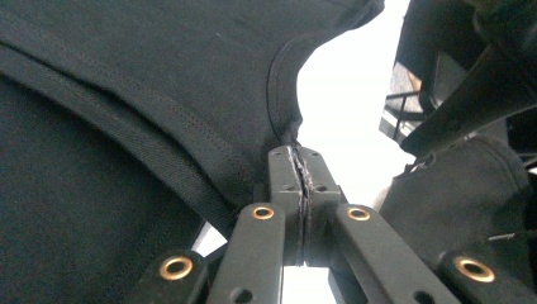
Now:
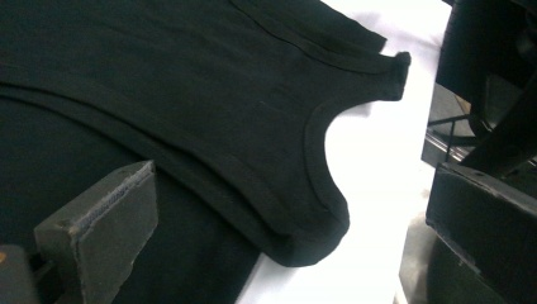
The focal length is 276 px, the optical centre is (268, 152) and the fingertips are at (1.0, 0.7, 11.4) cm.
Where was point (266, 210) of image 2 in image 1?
[214, 162]
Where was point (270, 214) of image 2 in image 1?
[219, 166]
